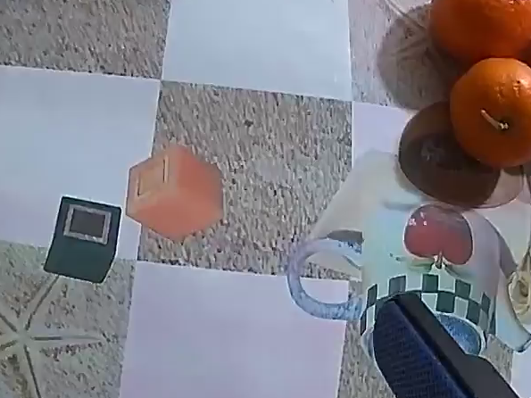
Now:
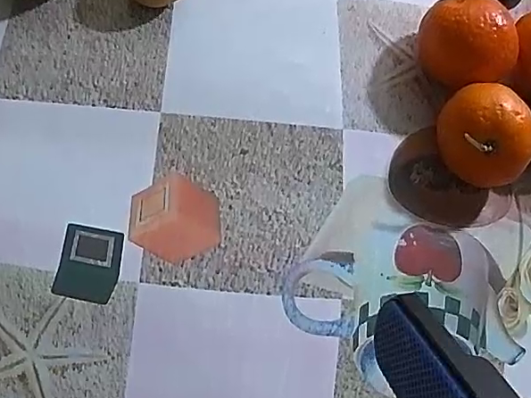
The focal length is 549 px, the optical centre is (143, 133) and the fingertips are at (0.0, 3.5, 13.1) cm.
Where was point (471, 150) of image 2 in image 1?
[486, 127]
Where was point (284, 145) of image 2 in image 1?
[290, 116]
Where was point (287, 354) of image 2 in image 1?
[292, 337]
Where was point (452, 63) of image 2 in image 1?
[466, 36]
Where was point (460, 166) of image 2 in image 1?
[474, 144]
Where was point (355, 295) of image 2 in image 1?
[363, 277]
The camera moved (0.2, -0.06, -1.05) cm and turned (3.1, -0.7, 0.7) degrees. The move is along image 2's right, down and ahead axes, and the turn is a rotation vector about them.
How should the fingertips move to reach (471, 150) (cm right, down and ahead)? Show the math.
Same point in image 1: (486, 127)
Lens distortion: too large to triangulate
Depth by eye ≈ 16.0 cm
Right of the camera ≈ 11.0 cm
Down from the camera ≈ 0.6 cm
From the fingertips = (right, down, depth) - fingertips = (11.0, 0.6, 16.0) - (0.0, 3.5, 13.1) = (11.0, -2.9, 2.9) cm
If I closed now, would that point be between the fingertips? no
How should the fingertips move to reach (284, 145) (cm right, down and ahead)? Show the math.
Same point in image 1: (290, 116)
Lens distortion: too large to triangulate
Depth by eye ≈ 19.0 cm
Right of the camera = (x - centre x) · depth / focal length = (284 - 143) · 19.0 / 549 = 4.9 cm
Down from the camera = (y - centre y) · depth / focal length = (145 - 133) · 19.0 / 549 = 0.4 cm
From the fingertips = (right, down, depth) - fingertips = (4.9, 0.4, 19.0) - (0.0, 3.5, 13.1) = (4.9, -3.1, 5.9) cm
If I closed now, would that point be between the fingertips? no
